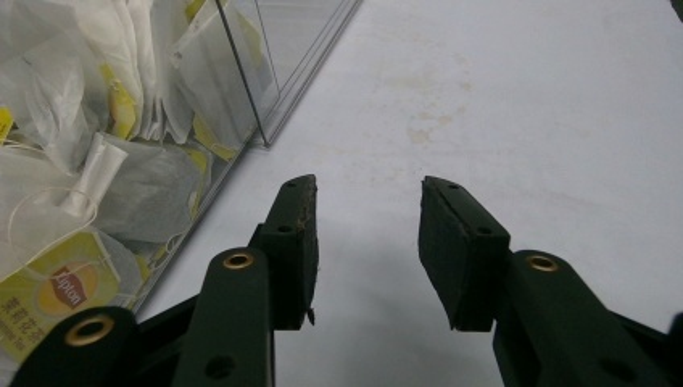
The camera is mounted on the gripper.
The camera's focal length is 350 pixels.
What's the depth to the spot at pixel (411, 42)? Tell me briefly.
It's 0.234 m away.
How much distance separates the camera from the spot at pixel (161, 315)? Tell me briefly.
Looks like 0.067 m.
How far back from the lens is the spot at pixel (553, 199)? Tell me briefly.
About 0.146 m.
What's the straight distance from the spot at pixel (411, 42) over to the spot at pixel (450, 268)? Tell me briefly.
Best guess: 0.197 m.
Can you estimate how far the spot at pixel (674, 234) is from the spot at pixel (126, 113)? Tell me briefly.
The distance is about 0.204 m.
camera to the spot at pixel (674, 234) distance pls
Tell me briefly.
0.131 m from the camera.
